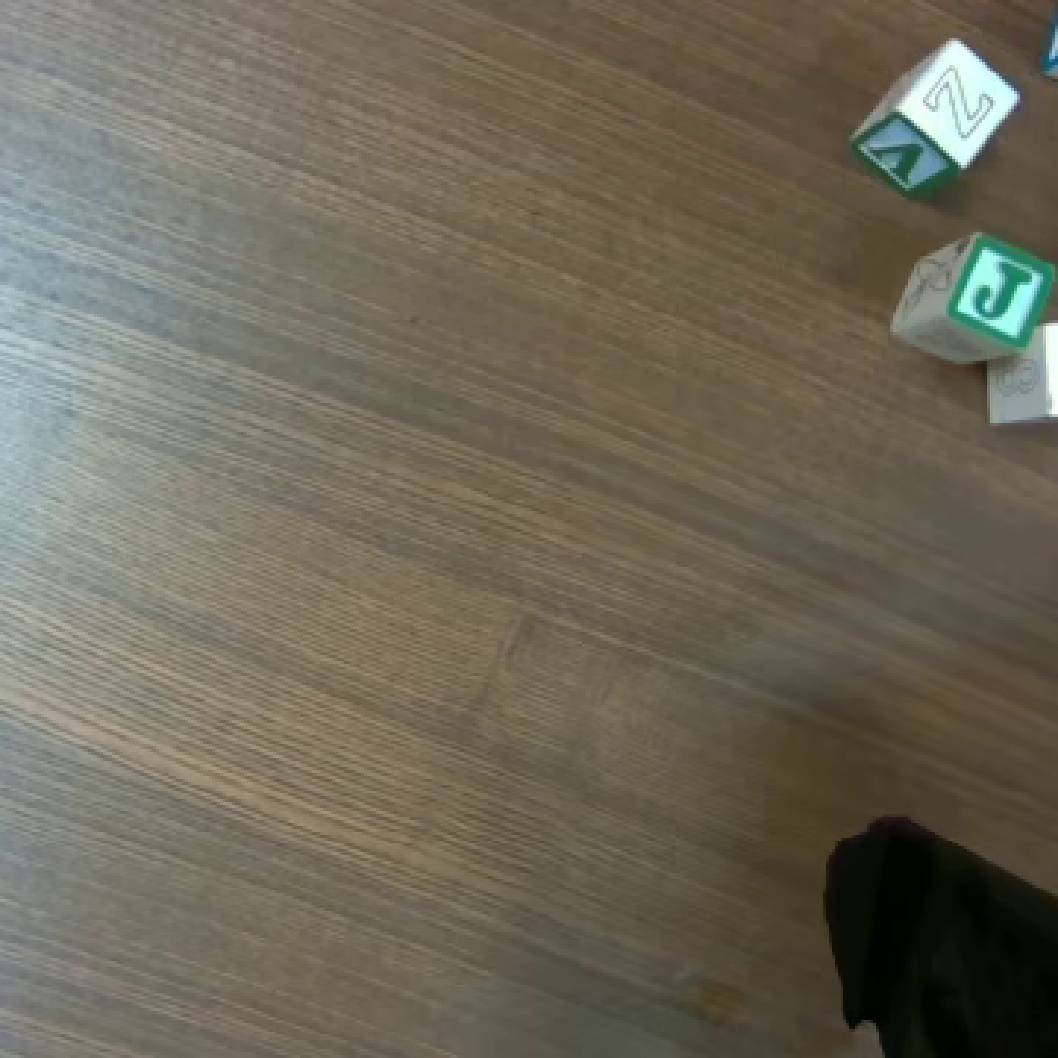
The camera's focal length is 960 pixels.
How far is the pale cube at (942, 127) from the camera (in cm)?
30.8
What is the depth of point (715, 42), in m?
0.330
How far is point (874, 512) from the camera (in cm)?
33.5
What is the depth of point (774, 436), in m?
0.332
